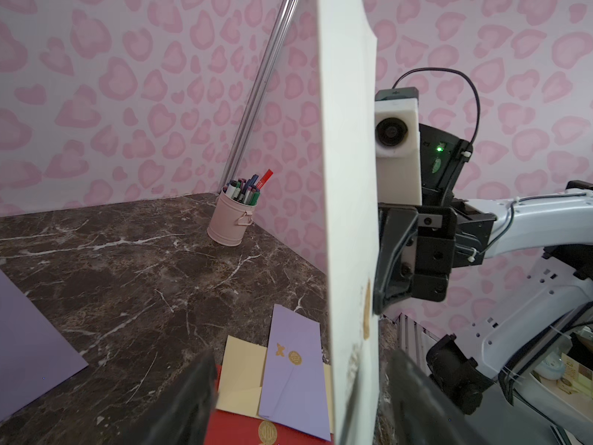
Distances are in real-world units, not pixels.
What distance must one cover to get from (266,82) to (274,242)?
484mm

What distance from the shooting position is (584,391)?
65.4cm

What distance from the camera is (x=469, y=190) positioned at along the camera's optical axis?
2.182 ft

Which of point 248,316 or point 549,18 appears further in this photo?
point 549,18

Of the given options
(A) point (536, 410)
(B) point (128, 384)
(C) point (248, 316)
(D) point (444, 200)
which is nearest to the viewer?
(D) point (444, 200)

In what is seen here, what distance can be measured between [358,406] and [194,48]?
2.342 ft

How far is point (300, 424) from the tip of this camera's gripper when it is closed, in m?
0.330

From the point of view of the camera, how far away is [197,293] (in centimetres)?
46.7

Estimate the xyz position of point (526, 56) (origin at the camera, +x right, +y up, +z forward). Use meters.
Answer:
(0.548, 0.368, 0.576)

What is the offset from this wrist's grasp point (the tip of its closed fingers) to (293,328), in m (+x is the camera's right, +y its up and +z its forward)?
(-0.008, -0.148, 0.403)

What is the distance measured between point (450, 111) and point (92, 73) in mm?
801

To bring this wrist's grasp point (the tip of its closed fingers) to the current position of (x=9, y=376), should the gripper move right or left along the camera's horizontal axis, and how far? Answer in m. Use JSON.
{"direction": "left", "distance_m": 0.298}

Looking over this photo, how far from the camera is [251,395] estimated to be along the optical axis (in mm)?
352

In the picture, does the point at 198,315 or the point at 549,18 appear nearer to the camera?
the point at 198,315

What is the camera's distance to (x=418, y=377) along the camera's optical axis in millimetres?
70

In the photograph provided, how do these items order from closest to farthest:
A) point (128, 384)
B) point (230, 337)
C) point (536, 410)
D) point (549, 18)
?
point (128, 384), point (230, 337), point (549, 18), point (536, 410)

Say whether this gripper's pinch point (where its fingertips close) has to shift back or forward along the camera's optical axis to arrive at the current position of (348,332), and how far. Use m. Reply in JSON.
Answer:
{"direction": "back", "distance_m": 0.021}

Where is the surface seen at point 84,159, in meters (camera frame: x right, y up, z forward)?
(-0.427, 0.119, 0.512)

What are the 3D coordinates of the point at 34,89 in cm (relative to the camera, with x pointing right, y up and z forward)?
(-41.4, 19.7, 40.2)

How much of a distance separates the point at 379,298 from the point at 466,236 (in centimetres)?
20.3

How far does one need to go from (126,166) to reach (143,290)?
0.320 meters

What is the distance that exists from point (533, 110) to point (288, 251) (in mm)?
708

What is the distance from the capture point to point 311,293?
0.632m

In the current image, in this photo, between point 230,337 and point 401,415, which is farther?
point 230,337

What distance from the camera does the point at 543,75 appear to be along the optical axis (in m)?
0.571

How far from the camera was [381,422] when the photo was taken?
419 mm

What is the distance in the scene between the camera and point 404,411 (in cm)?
6.9
